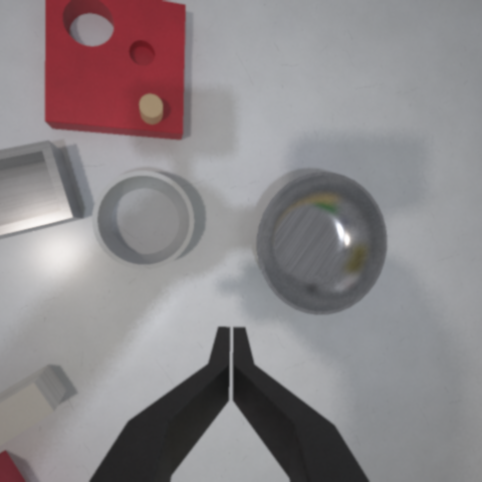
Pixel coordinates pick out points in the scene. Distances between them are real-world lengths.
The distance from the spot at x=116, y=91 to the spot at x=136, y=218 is 9.7 centimetres.
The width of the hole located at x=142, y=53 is 1.9 centimetres.
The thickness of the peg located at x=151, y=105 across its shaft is 1.7 centimetres.
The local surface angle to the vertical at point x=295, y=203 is 54 degrees.
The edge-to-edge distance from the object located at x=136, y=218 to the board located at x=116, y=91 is 3.4 centimetres.
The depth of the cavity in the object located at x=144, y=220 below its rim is 2.9 centimetres.
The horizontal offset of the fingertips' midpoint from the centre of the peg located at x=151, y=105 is 13.4 centimetres.
